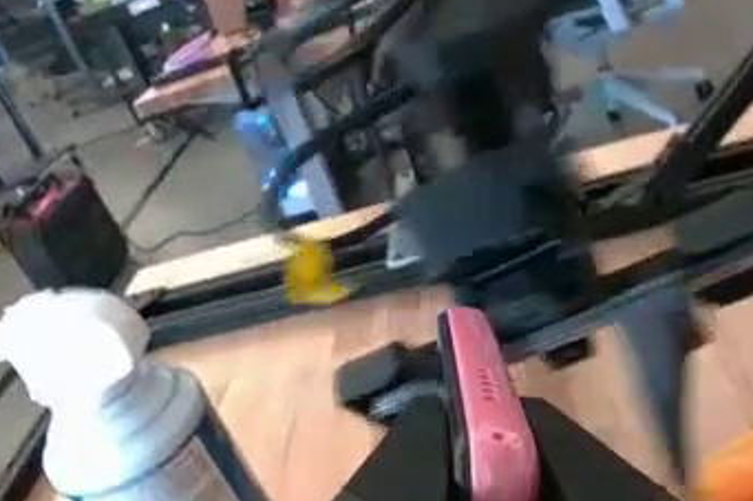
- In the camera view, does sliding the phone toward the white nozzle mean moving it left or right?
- left
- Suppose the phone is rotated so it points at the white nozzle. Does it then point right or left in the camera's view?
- left
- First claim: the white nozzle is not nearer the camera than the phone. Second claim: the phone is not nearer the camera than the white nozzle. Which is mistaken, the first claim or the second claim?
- the second claim
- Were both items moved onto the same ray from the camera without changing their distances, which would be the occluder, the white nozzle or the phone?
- the phone
